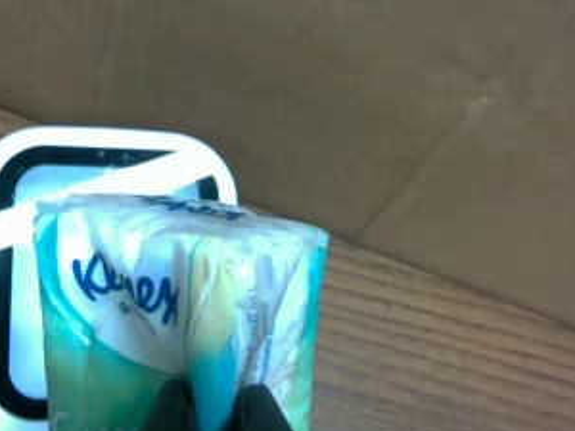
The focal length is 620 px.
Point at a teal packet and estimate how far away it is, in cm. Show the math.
Pixel: (133, 288)
Edges: (46, 366), (314, 347)
Apparent size = √((314 - 46)² + (366 - 347)²) = 269 px
Actual size ≈ 4.8 cm
Distance = focal length × actual size / apparent size = 620 × 4.8 / 269 = 11.1 cm
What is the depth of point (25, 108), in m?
0.314
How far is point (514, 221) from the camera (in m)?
0.282
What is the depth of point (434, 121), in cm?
25.2
